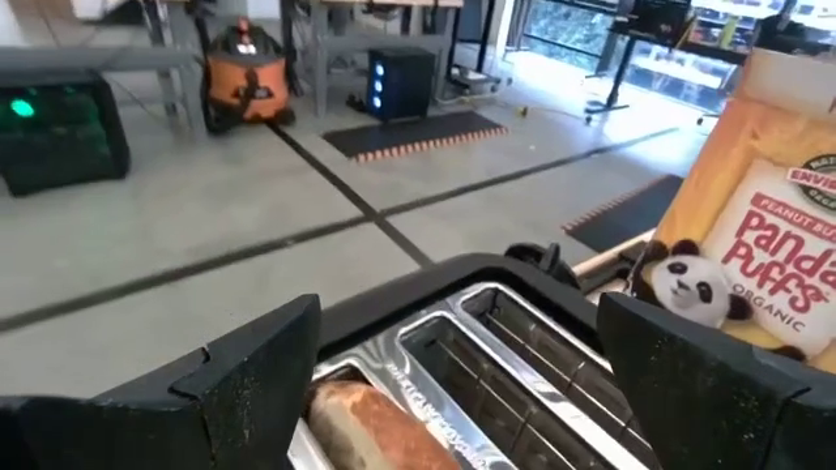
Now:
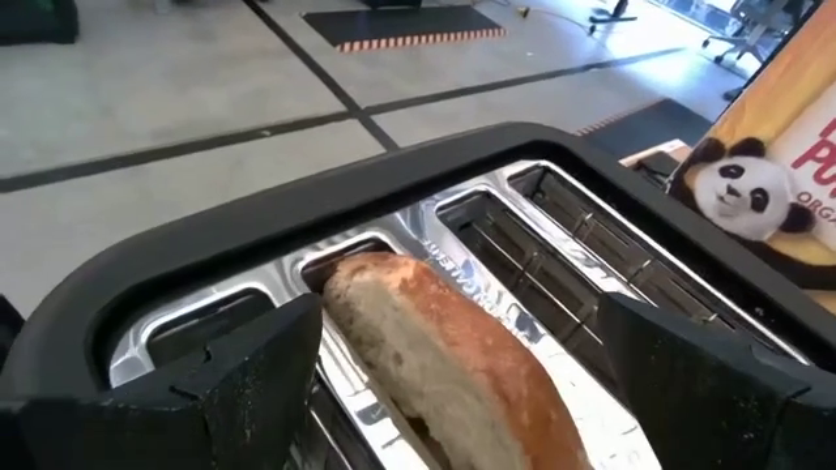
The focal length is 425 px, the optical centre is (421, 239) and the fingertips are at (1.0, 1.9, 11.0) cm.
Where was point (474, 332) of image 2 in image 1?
[402, 439]
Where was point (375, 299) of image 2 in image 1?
[341, 416]
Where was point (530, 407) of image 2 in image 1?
out of view
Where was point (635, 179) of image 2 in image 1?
[571, 293]
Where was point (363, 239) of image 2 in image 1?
[341, 366]
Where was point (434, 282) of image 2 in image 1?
[376, 403]
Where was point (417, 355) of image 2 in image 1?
[371, 459]
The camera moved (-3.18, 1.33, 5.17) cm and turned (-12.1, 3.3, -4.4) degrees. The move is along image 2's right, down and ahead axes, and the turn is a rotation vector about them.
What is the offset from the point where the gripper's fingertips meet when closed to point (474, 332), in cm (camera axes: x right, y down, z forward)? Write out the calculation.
In image 1: (402, 439)
Lens distortion: small
Without the rotation = (402, 439) rotated by (12.1, -3.3, 4.4) degrees = (369, 336)
Disparity in x = 369 − 474 = -105 px
Pixels from centre = 369 − 421 = -52 px
Depth = (focal length × move right − pixels from centre × move ahead) / disparity = (425 × (-3.18) − (-52) × 5.17) / (-105) = (-1351.5 − (-268.84)) / (-105) = -1082.66 / (-105) = 10.3 cm
Right of the camera = (x − centre x) × depth / focal length = (474 − 421) × 10.3 / 425 = 1.3 cm
Down from the camera = (y − centre y) × depth / focal length = (332 − 239) × 10.3 / 425 = 2.3 cm
Offset = (right, down, depth) − fingertips = (1.3, 2.3, 10.3) − (1.0, 1.9, 11.0) = (0.3, 0.4, -0.7) cm
If I closed now, would that point be between the fingertips? yes
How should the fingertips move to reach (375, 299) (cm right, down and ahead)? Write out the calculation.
In image 1: (341, 416)
Lens distortion: small
Without the rotation = (341, 416) rotated by (12.1, -3.3, 4.4) degrees = (311, 312)
Disparity in x = 311 − 375 = -64 px
Pixels from centre = 311 − 421 = -110 px
Depth = (focal length × move right − pixels from centre × move ahead) / disparity = (425 × (-3.18) − (-110) × 5.17) / (-64) = (-1351.5 − (-568.7)) / (-64) = -782.8 / (-64) = 12.2 cm
Right of the camera = (x − centre x) × depth / focal length = (375 − 421) × 12.2 / 425 = -1.3 cm
Down from the camera = (y − centre y) × depth / focal length = (299 − 239) × 12.2 / 425 = 1.7 cm
Offset = (right, down, depth) − fingertips = (-1.3, 1.7, 12.2) − (1.0, 1.9, 11.0) = (-2.3, -0.2, 1.2) cm
If I closed now, would that point be between the fingertips? maybe
